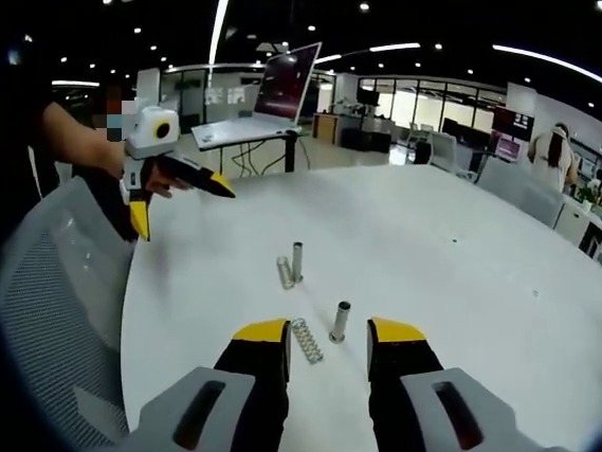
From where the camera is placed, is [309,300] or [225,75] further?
[225,75]

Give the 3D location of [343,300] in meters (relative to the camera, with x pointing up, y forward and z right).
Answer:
(-0.092, 0.264, 0.051)

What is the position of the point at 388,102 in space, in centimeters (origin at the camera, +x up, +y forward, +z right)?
(340.0, 511.4, 233.0)

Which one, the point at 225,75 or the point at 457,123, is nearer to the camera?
the point at 457,123

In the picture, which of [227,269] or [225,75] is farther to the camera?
[225,75]

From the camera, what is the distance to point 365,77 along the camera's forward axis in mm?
5193

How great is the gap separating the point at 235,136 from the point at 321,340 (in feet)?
1.50

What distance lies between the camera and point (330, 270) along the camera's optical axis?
0.31 metres

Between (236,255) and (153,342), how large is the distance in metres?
0.18

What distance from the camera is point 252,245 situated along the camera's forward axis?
35.8 centimetres

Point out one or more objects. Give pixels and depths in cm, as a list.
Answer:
- spring (307, 340): 21.1 cm
- pin (341, 321): 19.4 cm

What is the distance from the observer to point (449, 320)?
0.22 meters

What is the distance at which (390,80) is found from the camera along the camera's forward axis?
4835mm

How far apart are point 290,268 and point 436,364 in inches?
10.46

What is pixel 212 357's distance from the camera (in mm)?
186

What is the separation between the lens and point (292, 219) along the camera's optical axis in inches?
17.25

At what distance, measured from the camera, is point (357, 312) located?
0.808 feet

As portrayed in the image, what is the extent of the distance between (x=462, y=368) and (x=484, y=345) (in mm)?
52
